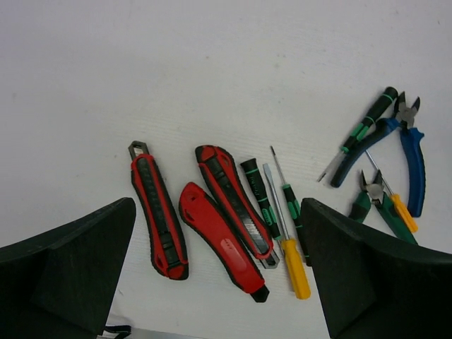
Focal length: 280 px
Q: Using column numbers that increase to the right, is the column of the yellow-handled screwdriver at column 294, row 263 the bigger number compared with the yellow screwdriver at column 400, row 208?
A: no
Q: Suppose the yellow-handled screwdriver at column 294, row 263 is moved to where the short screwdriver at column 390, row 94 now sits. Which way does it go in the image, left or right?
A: right
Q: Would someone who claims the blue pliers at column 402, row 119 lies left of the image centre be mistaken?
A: yes
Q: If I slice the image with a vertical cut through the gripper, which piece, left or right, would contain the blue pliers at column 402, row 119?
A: right
